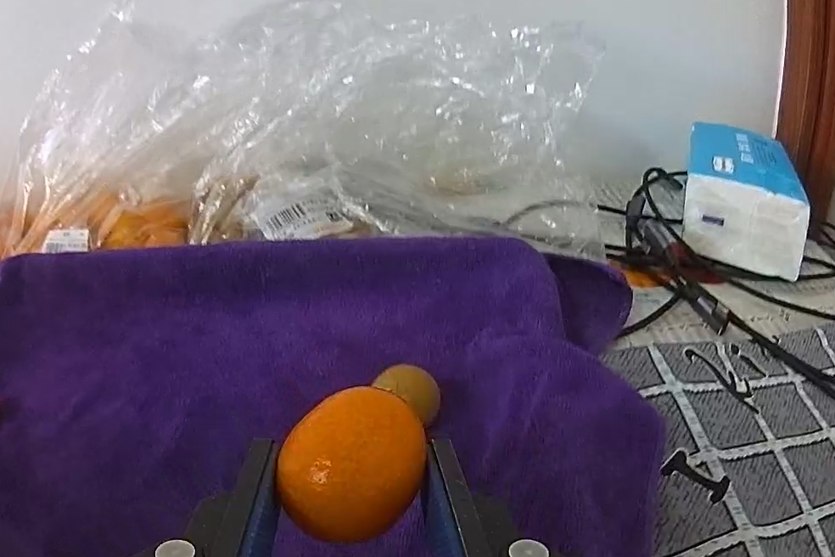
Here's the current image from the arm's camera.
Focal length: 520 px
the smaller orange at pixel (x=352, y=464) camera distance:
10.1 cm
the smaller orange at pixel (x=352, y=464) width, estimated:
3.5 cm
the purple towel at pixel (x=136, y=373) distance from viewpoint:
25.5 cm
